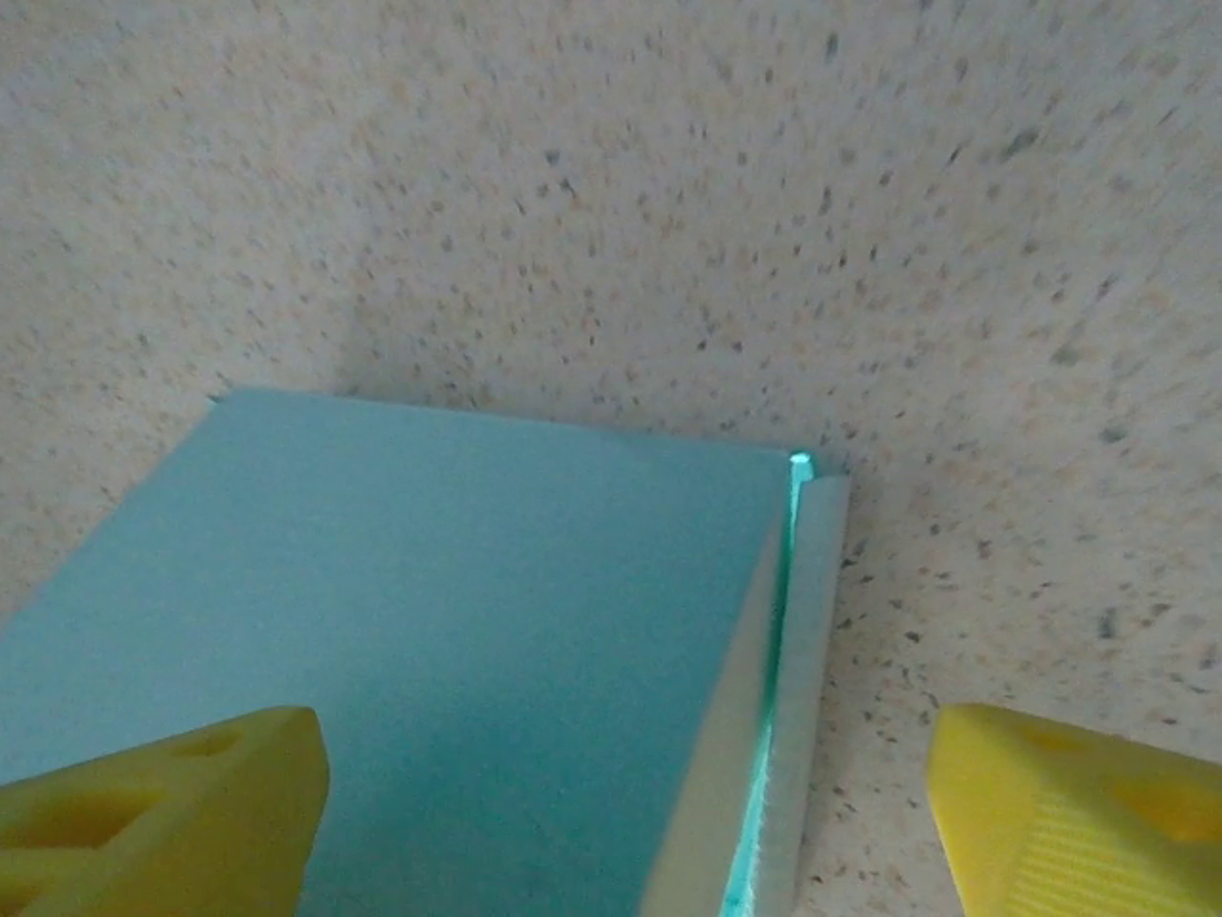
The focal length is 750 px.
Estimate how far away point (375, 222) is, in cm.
22.0
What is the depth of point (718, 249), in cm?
17.6
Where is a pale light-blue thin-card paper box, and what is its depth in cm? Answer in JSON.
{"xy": [548, 631], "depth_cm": 13.5}
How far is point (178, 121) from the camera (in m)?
0.26
